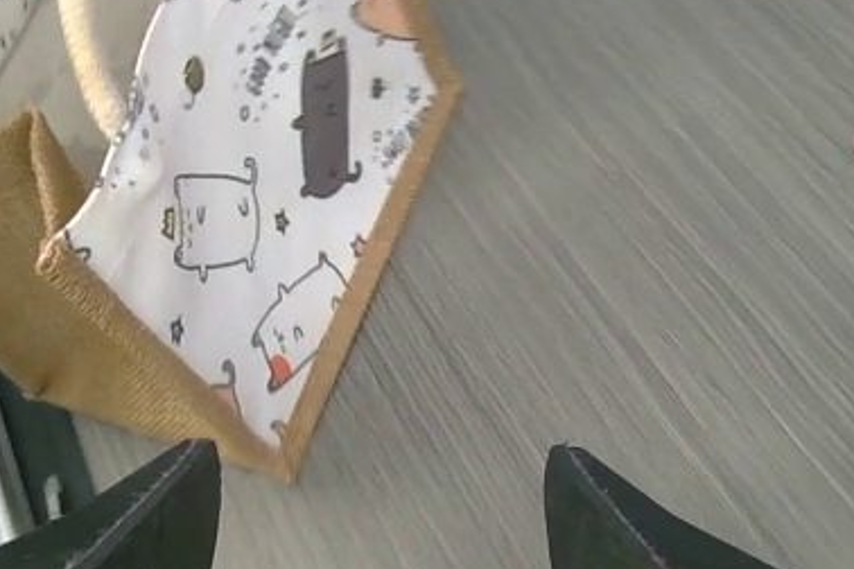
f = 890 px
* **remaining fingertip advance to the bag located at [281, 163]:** 20 cm.
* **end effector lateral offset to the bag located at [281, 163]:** 4 cm to the left.
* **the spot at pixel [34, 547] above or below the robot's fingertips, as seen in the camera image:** Below.
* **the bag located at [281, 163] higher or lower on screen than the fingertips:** Higher.
